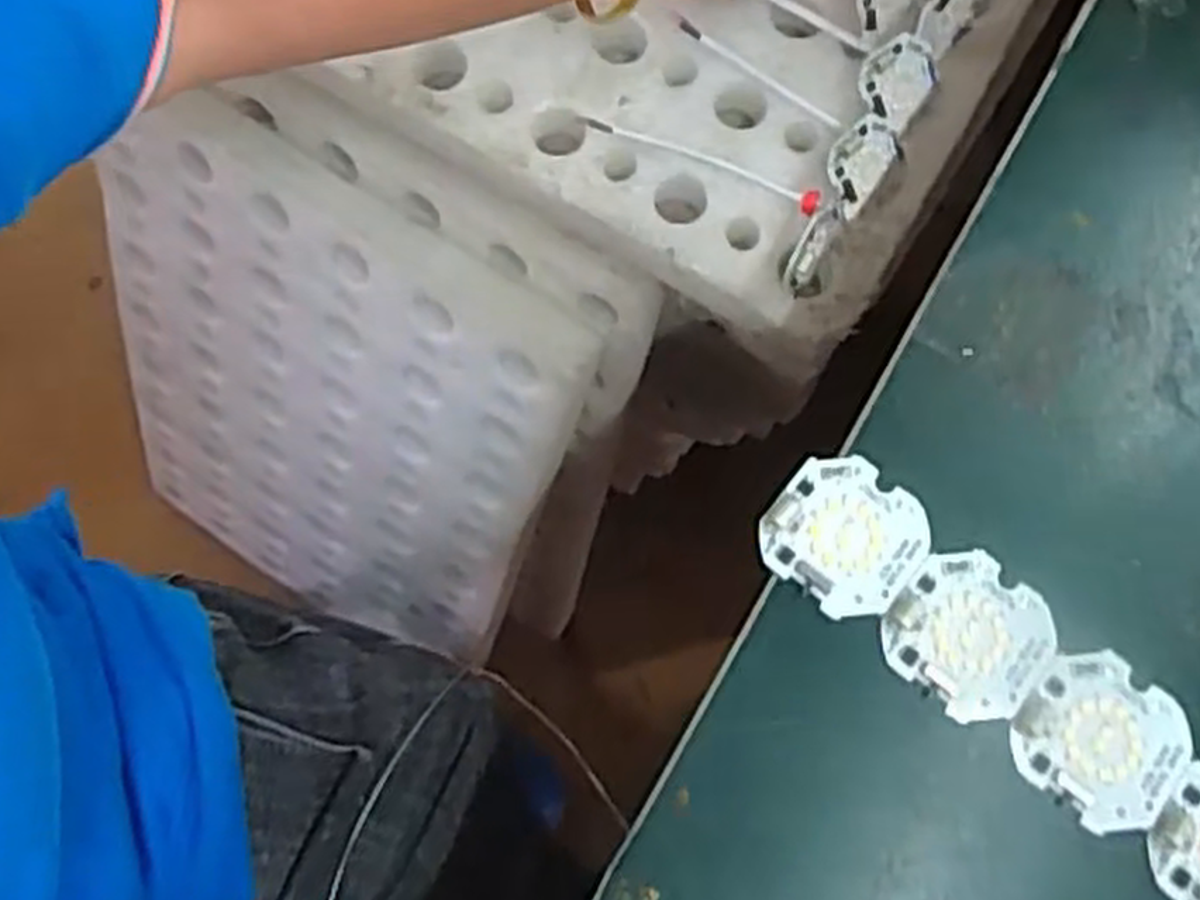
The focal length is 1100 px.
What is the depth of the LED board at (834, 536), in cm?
35.1
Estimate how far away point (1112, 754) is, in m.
0.328
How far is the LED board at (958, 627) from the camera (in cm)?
34.1
